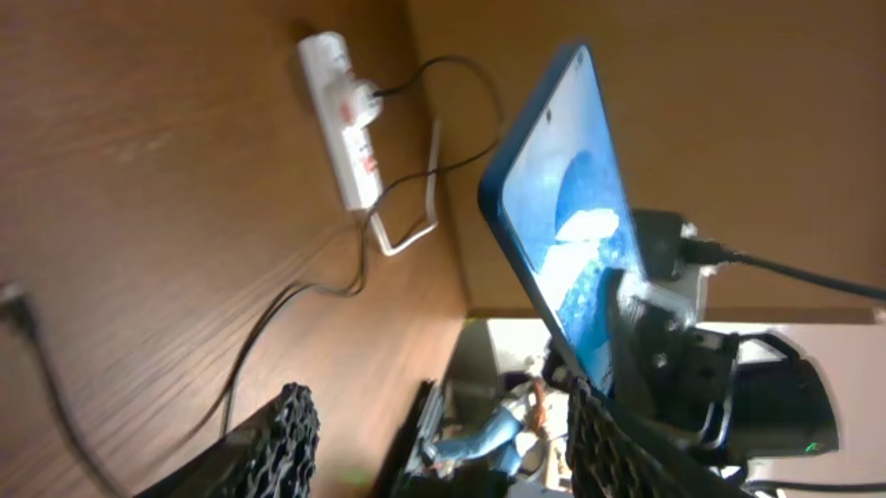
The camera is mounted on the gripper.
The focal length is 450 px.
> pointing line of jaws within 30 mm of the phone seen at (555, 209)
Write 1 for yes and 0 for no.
0
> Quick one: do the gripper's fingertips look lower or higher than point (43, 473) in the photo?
Higher.
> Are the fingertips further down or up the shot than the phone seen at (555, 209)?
Down.
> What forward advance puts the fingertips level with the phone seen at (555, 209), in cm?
7 cm.
